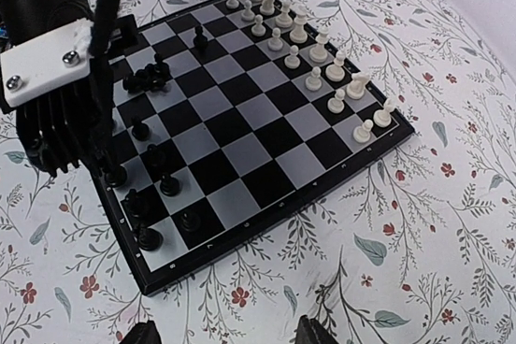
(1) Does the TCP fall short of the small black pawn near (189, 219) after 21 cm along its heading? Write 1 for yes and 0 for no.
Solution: 0
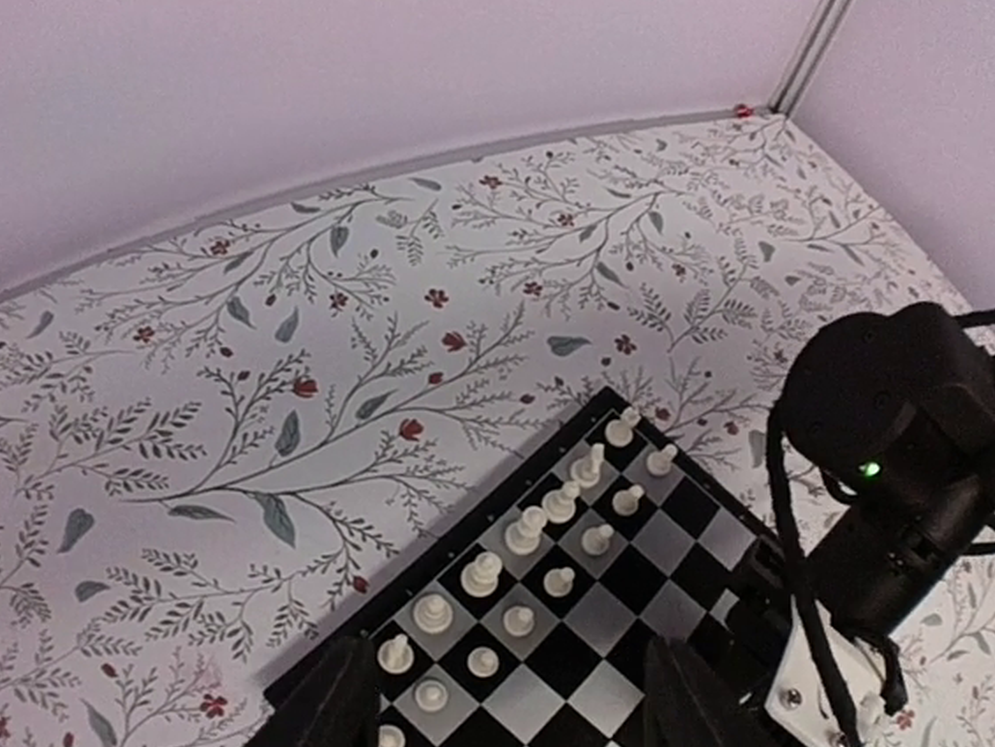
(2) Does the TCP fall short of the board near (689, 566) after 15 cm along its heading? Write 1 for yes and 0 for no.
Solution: 1
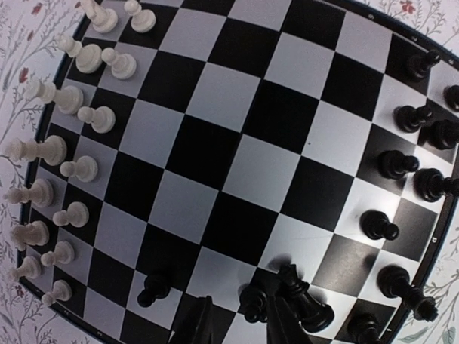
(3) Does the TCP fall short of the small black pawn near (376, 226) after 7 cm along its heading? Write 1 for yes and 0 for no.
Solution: 0
